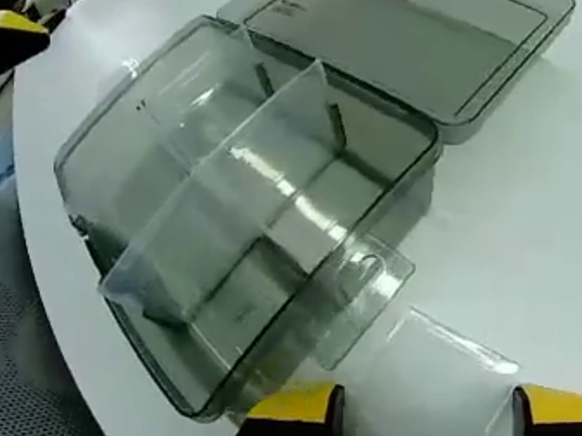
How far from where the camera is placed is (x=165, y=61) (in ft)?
0.61

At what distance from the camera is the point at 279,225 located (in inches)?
6.33

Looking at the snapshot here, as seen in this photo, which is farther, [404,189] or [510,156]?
[510,156]

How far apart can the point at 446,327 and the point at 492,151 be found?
84 mm

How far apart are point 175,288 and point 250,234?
3.9cm

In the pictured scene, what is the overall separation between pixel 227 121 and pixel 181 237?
0.287ft

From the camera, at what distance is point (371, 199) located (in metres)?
0.15

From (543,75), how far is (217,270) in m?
0.20

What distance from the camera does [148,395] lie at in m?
0.15

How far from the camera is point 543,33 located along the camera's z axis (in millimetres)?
116

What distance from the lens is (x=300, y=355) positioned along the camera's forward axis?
0.12m

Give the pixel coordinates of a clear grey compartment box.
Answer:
(241, 213)

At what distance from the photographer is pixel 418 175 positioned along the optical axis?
4.02 inches

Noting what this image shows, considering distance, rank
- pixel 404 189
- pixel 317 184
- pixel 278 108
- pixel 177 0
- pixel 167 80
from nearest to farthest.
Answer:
pixel 404 189 → pixel 278 108 → pixel 317 184 → pixel 167 80 → pixel 177 0

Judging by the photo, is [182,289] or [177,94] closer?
[182,289]

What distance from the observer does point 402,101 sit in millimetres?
112

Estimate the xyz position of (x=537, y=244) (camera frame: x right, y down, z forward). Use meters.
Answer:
(0.096, 0.011, 0.121)

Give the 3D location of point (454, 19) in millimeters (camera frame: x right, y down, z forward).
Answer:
(82, -112, 166)
